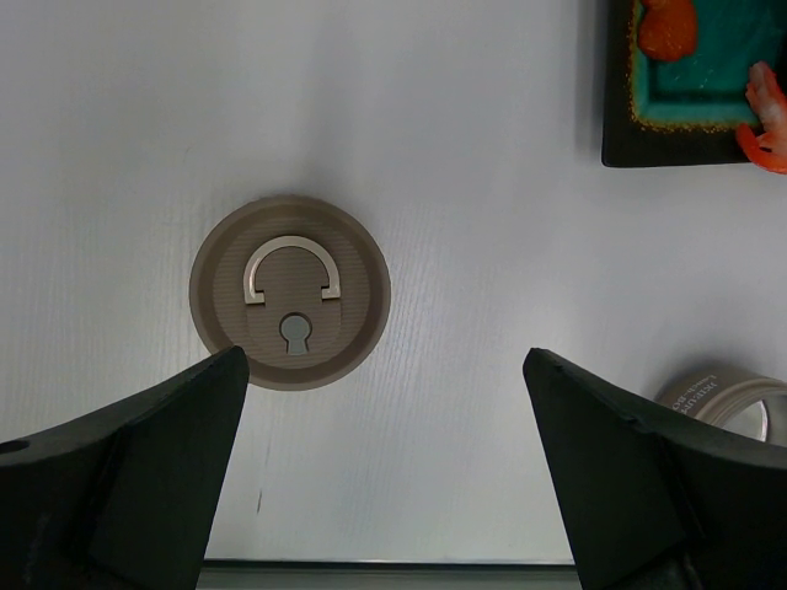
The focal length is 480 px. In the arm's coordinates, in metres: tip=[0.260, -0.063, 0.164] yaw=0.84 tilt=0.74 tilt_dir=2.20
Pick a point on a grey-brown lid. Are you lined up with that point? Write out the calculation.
Grey-brown lid: at (290, 283)
Spot straight below the gripper: (347, 297)
Error right in the image ≈ -0.033 m
Error up in the image ≈ 0.008 m
Image right, in the arm's axes = (cos(yaw), sin(yaw)) = (cos(0.84), sin(0.84)) = (0.667, 0.745)
Image up, in the arm's axes = (-sin(yaw), cos(yaw)) = (-0.745, 0.667)
Move = error right * image right + error up * image up = -0.033 * (0.667, 0.745) + 0.008 * (-0.745, 0.667) = (-0.028, -0.019) m
Target = tip + move = (0.260, -0.063) + (-0.028, -0.019) = (0.232, -0.082) m
Distance to move = sqrt((-0.028)^2 + (-0.019)^2) = 0.034 m
Lined up (within 0.02 m)? 0.034 >= 0.02, so no
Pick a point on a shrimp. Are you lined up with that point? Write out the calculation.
Shrimp: at (766, 150)
Spot straight below the gripper: (347, 297)
Error right in the image ≈ 0.264 m
Error up in the image ≈ 0.094 m
Image right, in the arm's axes = (cos(yaw), sin(yaw)) = (cos(0.84), sin(0.84)) = (0.667, 0.745)
Image up, in the arm's axes = (-sin(yaw), cos(yaw)) = (-0.745, 0.667)
Move = error right * image right + error up * image up = 0.264 * (0.667, 0.745) + 0.094 * (-0.745, 0.667) = (0.106, 0.259) m
Target = tip + move = (0.260, -0.063) + (0.106, 0.259) = (0.366, 0.196) m
Distance to move = sqrt(0.106^2 + 0.259^2) = 0.280 m
Lined up (within 0.02 m)? 0.280 >= 0.02, so no
